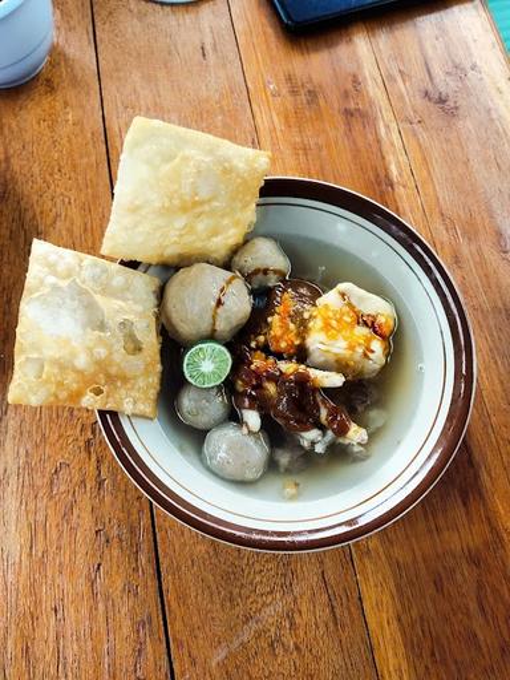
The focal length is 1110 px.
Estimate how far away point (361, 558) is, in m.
0.605
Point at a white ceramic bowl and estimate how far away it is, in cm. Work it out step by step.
Position in the image: (407, 388)
Edge pixels: (229, 542), (423, 242)
Span in the image = √((423 - 229)² + (542 - 242)²) = 357 px
Physical span ≈ 18.6 cm
Distance = focal length × physical span / span in the image = 1110 × 18.6 / 357 = 57.8 cm
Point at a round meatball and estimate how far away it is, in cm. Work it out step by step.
Position in the image: (205, 304)
Edge pixels: (161, 312), (249, 296)
Span in the image = √((249 - 161)² + (312 - 296)²) = 89 px
Physical span ≈ 4.8 cm
Distance = focal length × physical span / span in the image = 1110 × 4.8 / 89 = 59.9 cm
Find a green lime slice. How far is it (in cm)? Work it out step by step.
Position in the image: (206, 364)
Edge pixels: (186, 377), (227, 351)
Span in the image = √((227 - 186)² + (377 - 351)²) = 49 px
Physical span ≈ 2.6 cm
Distance = focal length × physical span / span in the image = 1110 × 2.6 / 49 = 58.9 cm
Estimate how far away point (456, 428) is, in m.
0.557
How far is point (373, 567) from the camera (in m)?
0.604
